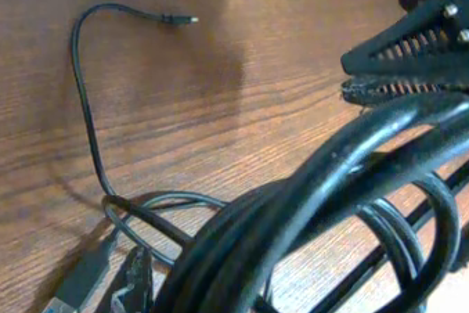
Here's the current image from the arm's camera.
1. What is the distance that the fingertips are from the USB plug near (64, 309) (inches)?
4.8
